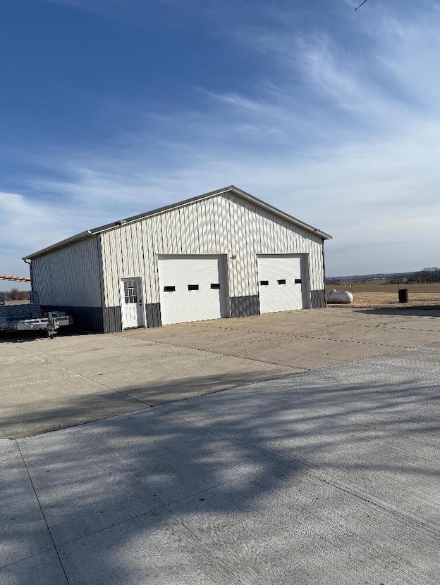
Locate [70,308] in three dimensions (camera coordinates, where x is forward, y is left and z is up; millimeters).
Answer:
(18970, 6496, -702)

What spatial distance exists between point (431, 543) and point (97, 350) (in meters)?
10.1

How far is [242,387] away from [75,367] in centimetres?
427

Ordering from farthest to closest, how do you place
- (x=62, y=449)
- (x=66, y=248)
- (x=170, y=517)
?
(x=66, y=248), (x=62, y=449), (x=170, y=517)

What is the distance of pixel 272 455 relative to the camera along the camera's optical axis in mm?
4007

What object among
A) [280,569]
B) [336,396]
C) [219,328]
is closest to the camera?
[280,569]

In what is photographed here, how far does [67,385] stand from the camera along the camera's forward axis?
7.45 m

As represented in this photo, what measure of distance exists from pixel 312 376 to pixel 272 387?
2.89 feet

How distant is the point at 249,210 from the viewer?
2009 centimetres

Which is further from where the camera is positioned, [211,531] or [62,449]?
[62,449]

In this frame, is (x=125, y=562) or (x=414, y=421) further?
(x=414, y=421)

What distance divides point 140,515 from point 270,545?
99 centimetres

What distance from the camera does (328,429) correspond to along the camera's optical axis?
4559 mm

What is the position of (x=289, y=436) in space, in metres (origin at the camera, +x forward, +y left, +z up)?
(4.44, -0.71, -1.47)

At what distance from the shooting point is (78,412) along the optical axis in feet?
19.1

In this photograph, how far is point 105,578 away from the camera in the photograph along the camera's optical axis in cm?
249

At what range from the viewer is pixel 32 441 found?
4830 mm

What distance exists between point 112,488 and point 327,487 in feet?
5.66

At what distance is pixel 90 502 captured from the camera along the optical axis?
11.1 feet

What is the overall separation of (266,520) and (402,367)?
204 inches

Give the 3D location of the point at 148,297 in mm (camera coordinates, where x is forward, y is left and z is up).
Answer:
(17073, 2792, -192)

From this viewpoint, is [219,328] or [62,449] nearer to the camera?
[62,449]

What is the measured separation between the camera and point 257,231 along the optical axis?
797 inches
